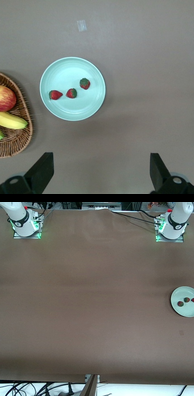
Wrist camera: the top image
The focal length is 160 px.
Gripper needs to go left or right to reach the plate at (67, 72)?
left
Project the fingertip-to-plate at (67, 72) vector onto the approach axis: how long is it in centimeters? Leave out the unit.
35.4
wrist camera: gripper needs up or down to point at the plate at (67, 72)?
up
